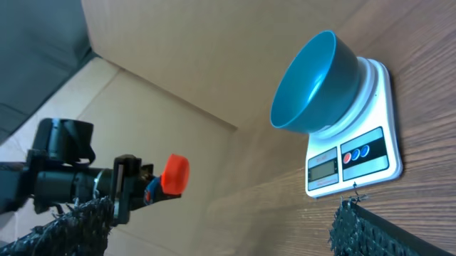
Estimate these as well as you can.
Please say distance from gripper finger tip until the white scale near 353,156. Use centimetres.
26.8 cm
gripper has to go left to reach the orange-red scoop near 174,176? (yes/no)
Yes
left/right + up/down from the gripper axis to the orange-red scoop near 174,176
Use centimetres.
Left by 7.9 cm, then down by 14.2 cm
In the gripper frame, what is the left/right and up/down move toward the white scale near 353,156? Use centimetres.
Right by 16.7 cm, then down by 9.0 cm
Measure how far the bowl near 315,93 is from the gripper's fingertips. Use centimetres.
23.9 cm
